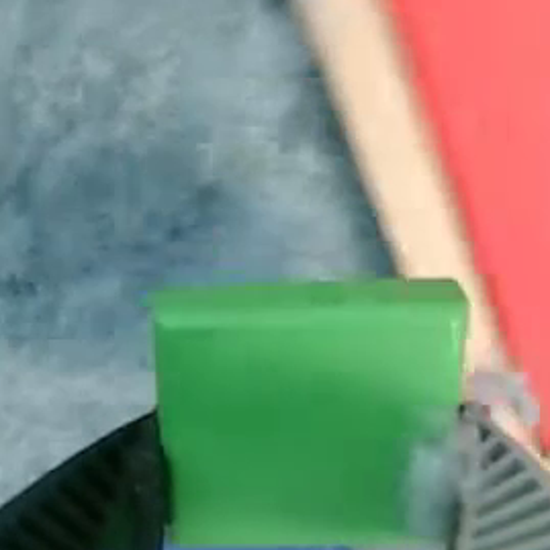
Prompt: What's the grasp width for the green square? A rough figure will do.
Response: 4 cm

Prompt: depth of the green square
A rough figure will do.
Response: 11 cm

